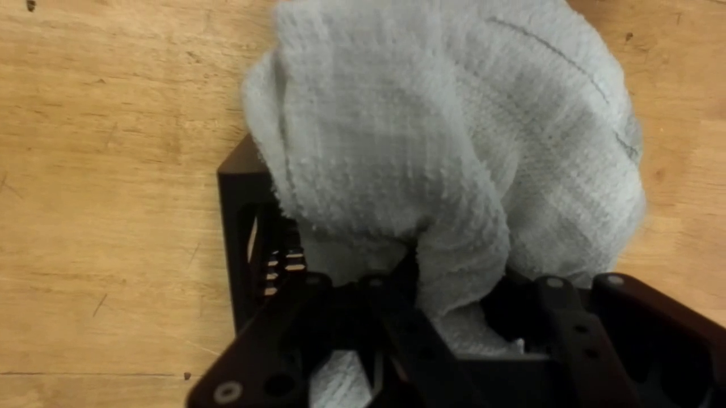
**Question:** At what distance from the camera does the point at <211, 316> appear? Use millimeters. Format: JSON
**Answer:** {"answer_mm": 285}

**Question:** In this image, is the point at <483, 122> over 98 mm away from the camera? Format: JSON
**Answer:** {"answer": true}

**Question:** Can you tell how far the point at <320, 161> is from the camera? Use millimeters. Format: JSON
**Answer:** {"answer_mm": 125}

**Question:** Need depth of the point at <144, 131> from the camera. Use millimeters. Format: JSON
**Answer:** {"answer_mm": 246}

**Question:** Give the depth of the point at <103, 348> relative to the camera. Use millimeters. Format: JSON
**Answer:** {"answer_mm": 278}

**Question:** distance the point at <156, 90> and the point at <73, 215>
Use millimeters. Format: JSON
**Answer:** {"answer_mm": 92}

**Question:** depth from camera for the point at <156, 90>
Use millimeters. Format: JSON
**Answer:** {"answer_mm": 241}

